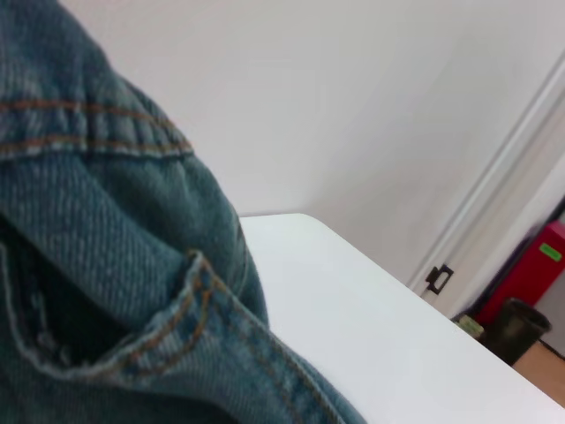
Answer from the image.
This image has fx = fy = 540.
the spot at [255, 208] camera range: 23 inches
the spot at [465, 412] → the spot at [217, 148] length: 12 inches
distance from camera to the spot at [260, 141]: 20 inches
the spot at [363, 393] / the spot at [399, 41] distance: 15 inches
